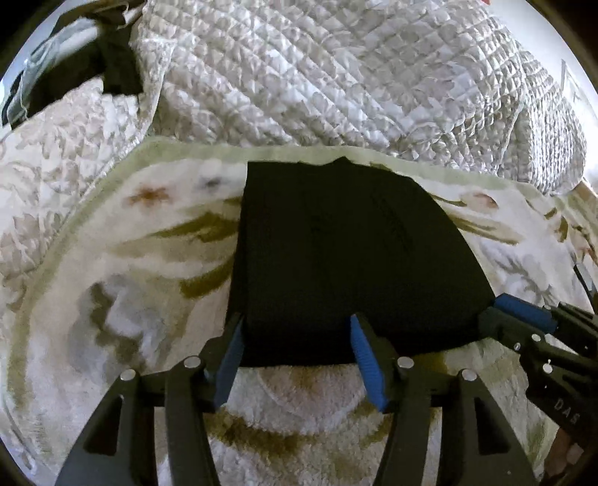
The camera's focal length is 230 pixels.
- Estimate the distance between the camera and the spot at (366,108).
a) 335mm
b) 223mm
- a)
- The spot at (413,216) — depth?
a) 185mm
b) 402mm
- a)
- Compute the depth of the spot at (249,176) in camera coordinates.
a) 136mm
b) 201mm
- b)
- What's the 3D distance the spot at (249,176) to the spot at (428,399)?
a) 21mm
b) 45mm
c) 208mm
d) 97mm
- c)
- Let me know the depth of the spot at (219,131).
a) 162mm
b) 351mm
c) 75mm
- b)
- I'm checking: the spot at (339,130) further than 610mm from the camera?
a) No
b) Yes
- a)
